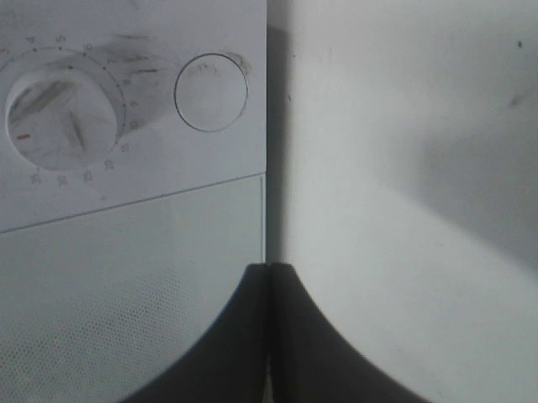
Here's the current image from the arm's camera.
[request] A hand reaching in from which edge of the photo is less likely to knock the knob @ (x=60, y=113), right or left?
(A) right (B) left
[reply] (A) right
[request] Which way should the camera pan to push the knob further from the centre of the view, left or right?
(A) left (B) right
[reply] (B) right
